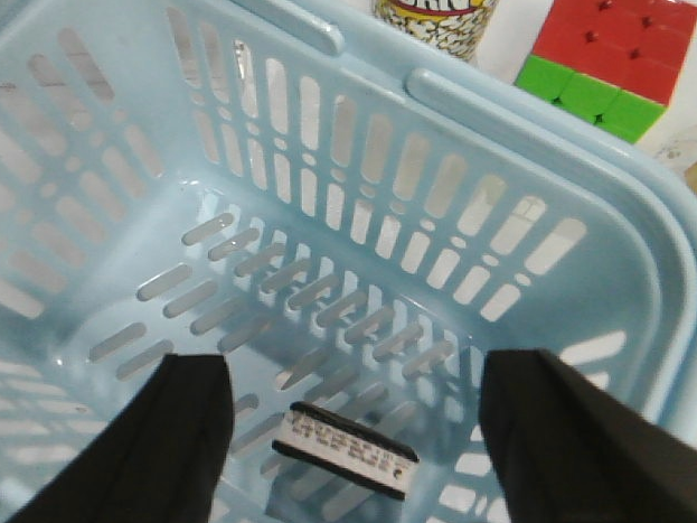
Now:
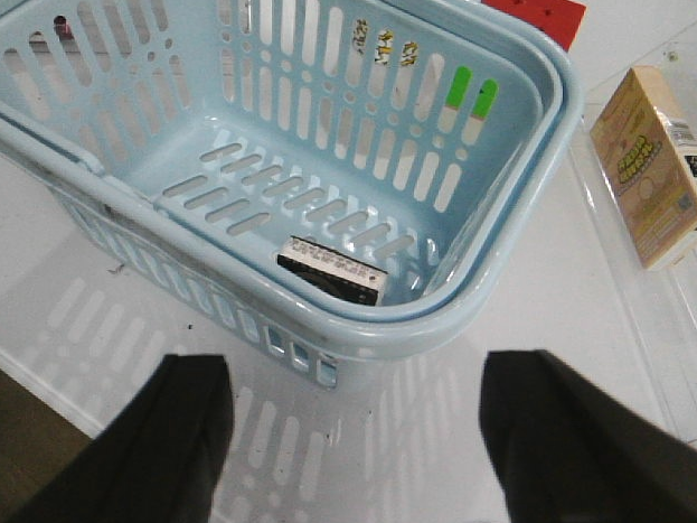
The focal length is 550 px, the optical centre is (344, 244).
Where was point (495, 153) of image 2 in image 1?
[574, 299]
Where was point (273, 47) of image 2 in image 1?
[261, 121]
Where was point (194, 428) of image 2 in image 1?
on the gripper
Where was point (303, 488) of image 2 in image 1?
out of view
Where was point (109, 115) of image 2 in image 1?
[48, 228]
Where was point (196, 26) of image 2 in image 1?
[156, 89]
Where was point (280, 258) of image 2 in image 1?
[277, 445]
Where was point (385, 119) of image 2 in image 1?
[417, 222]
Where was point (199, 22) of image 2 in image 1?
[160, 84]
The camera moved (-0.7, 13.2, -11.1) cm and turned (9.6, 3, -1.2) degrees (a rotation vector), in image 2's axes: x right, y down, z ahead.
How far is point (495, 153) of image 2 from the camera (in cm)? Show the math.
In image 1: (574, 299)
Lens distortion: small
Without the rotation = (574, 299) rotated by (-9.6, -3, 1.2) degrees = (545, 397)
Parallax in y = 397 - 153 = 244 px
Pixels from centre = 397 - 244 = 153 px
Depth = (focal length * move down - pixels from centre * move ahead) / parallax = (550 * 13.2 - 153 * (-11.1)) / 244 = (7260 - (-1698.3)) / 244 = 8958.3 / 244 = 36.7 cm
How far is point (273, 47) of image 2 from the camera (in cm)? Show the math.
In image 1: (261, 121)
Lens distortion: small
Without the rotation = (261, 121) rotated by (-9.6, -3, 1.2) degrees = (235, 212)
Parallax in y = 212 - 47 = 165 px
Pixels from centre = 212 - 244 = -32 px
Depth = (focal length * move down - pixels from centre * move ahead) / parallax = (550 * 13.2 - (-32) * (-11.1)) / 165 = (7260 - 355.2) / 165 = 6904.8 / 165 = 41.8 cm
